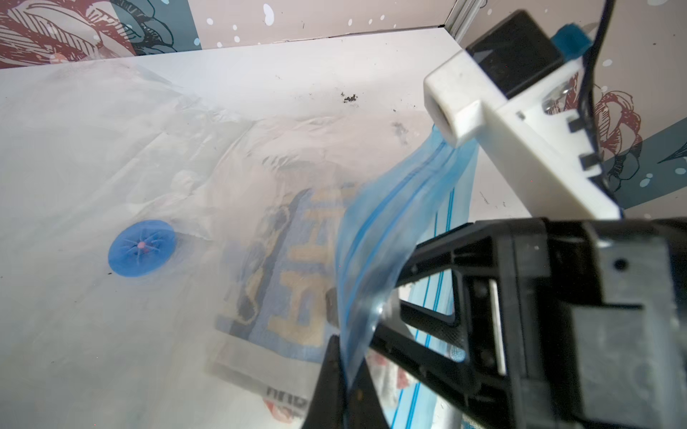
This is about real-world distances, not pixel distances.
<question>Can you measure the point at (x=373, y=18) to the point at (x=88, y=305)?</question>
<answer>0.598 m</answer>
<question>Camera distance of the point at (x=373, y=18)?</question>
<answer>0.492 m</answer>
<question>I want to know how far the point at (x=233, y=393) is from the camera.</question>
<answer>0.203 m</answer>
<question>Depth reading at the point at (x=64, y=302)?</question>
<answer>0.203 m</answer>
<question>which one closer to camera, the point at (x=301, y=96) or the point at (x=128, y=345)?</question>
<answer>the point at (x=128, y=345)</answer>
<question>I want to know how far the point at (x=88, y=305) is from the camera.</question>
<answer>0.205 m</answer>
